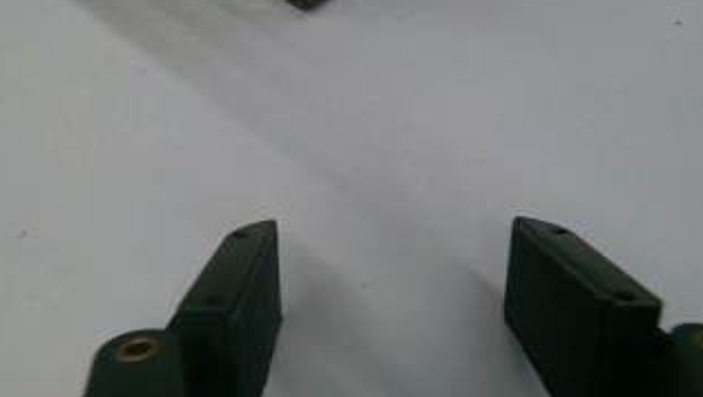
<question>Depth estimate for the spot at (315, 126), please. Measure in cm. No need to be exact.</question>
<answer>14 cm from the camera.</answer>
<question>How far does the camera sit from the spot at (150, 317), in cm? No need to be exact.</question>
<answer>About 11 cm from the camera.</answer>
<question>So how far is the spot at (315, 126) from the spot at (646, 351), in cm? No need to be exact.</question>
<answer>About 10 cm.</answer>
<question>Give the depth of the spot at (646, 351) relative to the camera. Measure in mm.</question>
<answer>64 mm.</answer>
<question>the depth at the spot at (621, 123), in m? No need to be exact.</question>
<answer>Its depth is about 0.14 m.</answer>
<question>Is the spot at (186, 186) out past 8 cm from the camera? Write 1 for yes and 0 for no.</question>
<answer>1</answer>
